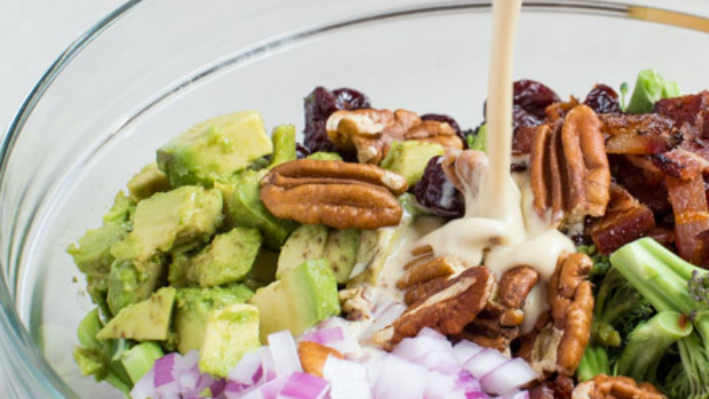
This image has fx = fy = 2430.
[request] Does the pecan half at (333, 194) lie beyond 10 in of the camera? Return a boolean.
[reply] true
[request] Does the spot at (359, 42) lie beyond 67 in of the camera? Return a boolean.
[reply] false
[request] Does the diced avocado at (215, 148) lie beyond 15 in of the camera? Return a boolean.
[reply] true
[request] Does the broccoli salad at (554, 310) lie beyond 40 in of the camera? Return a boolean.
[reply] false
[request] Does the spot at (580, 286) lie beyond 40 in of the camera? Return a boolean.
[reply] false
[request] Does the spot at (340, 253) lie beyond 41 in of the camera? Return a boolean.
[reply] false
